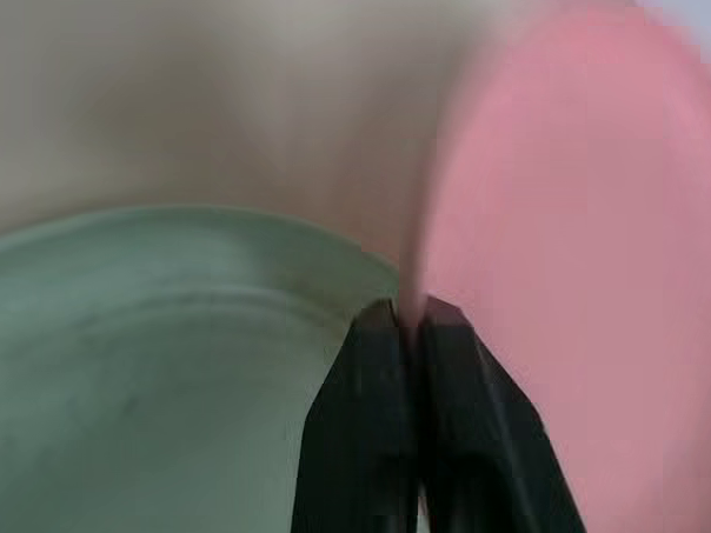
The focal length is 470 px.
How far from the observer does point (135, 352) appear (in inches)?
4.50

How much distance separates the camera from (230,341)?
5.04 inches

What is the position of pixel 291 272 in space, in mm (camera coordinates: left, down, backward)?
(19, 2, -140)

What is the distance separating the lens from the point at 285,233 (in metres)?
0.139

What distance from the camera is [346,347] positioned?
7.5cm

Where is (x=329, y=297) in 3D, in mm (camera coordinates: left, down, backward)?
(8, 10, -146)

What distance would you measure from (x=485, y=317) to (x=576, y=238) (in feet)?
0.148

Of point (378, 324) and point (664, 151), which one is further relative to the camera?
point (664, 151)

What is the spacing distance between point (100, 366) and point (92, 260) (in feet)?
0.082

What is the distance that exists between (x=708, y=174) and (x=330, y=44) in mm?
153

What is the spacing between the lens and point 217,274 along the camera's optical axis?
128mm

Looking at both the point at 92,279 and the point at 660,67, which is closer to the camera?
the point at 92,279

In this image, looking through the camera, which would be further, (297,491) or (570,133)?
(570,133)

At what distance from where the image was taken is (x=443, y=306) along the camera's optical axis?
0.086m

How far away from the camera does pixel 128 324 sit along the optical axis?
114 mm

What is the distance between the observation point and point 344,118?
16.0 centimetres

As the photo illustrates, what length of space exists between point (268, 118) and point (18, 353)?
0.090m

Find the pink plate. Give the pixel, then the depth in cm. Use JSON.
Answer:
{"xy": [549, 282], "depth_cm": 12.9}
